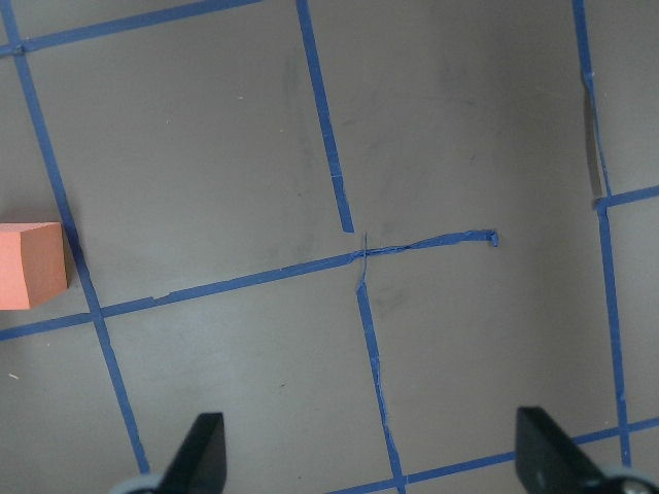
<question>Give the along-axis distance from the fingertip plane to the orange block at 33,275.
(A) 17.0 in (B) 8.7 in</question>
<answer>(B)</answer>
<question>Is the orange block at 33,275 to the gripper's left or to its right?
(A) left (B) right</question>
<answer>(A)</answer>
